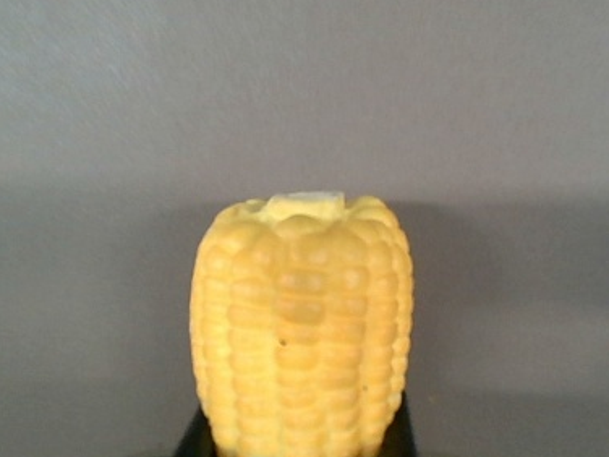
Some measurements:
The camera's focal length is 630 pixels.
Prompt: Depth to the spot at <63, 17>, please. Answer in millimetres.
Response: Maybe 171 mm.

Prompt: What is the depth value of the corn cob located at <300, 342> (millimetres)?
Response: The depth is 128 mm.

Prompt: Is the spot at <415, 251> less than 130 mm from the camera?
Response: no

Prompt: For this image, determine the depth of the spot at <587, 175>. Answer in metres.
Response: It's about 0.160 m away.

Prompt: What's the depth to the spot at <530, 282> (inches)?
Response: Somewhere near 6.6 in.

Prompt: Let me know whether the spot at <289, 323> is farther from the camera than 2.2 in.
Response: yes

